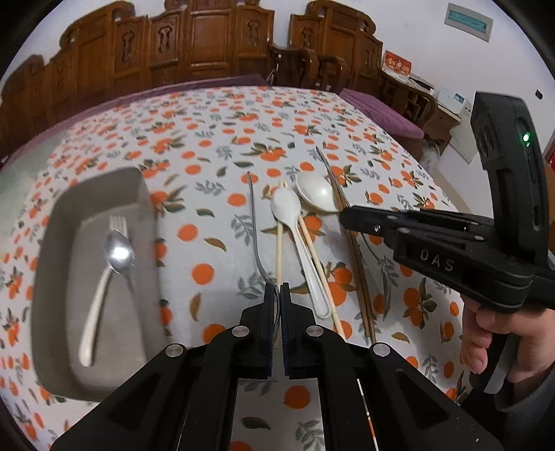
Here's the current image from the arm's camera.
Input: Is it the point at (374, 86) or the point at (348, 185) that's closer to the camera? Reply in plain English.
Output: Of the point at (374, 86) and the point at (348, 185), the camera is closer to the point at (348, 185).
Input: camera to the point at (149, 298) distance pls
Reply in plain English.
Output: The distance from the camera to the point at (149, 298) is 133 millimeters.
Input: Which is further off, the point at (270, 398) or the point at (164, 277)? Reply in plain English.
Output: Of the point at (270, 398) and the point at (164, 277), the one with the larger depth is the point at (164, 277).
